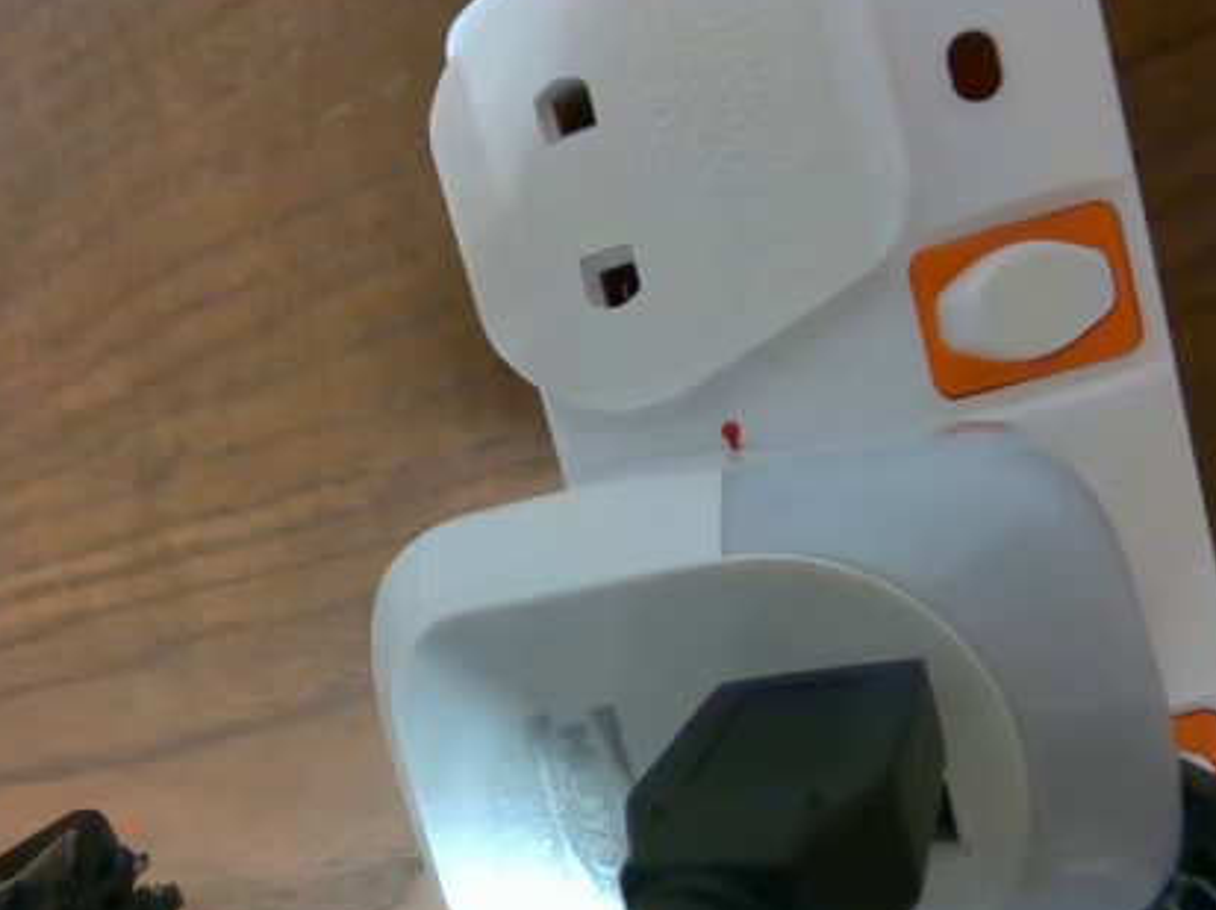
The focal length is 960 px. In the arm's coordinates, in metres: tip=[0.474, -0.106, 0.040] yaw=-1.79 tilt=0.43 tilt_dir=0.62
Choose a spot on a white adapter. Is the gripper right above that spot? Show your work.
White adapter: pixel (525, 693)
Spot straight below the gripper: (569, 861)
Gap right in the image ≈ -0.001 m
Gap up in the image ≈ 0.020 m
Image right, in the arm's axes = (cos(yaw), sin(yaw)) = (cos(-1.79), sin(-1.79)) = (-0.217, -0.976)
Image up, in the arm's axes = (-sin(yaw), cos(yaw)) = (0.976, -0.217)
Move = gap right * image right + gap up * image up = -0.001 * (-0.217, -0.976) + 0.020 * (0.976, -0.217) = (0.020, -0.003) m
Target = tip + move = (0.474, -0.106) + (0.020, -0.003) = (0.494, -0.109) m
Length of the move = sqrt(0.020^2 + (-0.003)^2) = 0.02022 m
Lined up (within 0.02 m)? 0.02022 >= 0.02, so no
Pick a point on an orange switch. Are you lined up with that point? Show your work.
Orange switch: pixel (1023, 293)
Spot straight below the gripper: (569, 861)
Gap right in the image ≈ 0.039 m
Gap up in the image ≈ 0.056 m
Image right, in the arm's axes = (cos(yaw), sin(yaw)) = (cos(-1.79), sin(-1.79)) = (-0.217, -0.976)
Image up, in the arm's axes = (-sin(yaw), cos(yaw)) = (0.976, -0.217)
Move = gap right * image right + gap up * image up = 0.039 * (-0.217, -0.976) + 0.056 * (0.976, -0.217) = (0.046, -0.050) m
Target = tip + move = (0.474, -0.106) + (0.046, -0.050) = (0.520, -0.156) m
Length of the move = sqrt(0.046^2 + (-0.050)^2) = 0.068 m
Lined up (within 0.02 m)? 0.068 >= 0.02, so no
